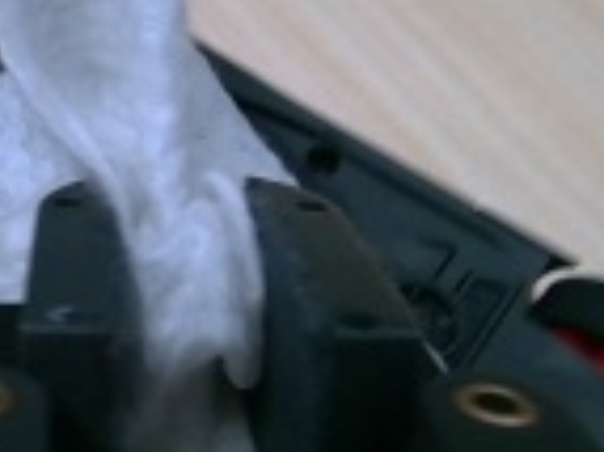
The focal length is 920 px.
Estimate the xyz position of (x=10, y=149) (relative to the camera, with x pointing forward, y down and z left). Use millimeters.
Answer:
(106, -9, 35)

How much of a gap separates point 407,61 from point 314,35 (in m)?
0.019

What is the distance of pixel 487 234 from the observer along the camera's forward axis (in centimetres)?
11.3

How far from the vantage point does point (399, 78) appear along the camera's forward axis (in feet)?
0.637

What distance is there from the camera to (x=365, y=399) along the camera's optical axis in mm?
71

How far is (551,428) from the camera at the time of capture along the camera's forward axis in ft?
0.218

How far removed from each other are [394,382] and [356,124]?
0.118 metres

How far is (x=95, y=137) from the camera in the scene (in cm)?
9.7

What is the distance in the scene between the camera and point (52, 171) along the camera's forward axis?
10.1cm

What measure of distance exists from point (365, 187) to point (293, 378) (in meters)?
0.047

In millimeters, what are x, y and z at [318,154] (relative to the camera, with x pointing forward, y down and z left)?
(123, -9, -2)

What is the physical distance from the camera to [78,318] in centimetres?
6.6

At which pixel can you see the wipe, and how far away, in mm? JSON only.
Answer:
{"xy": [124, 124], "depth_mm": 96}

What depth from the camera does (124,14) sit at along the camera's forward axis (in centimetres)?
9.7

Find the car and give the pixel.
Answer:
(378,234)

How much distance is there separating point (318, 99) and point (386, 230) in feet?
0.251
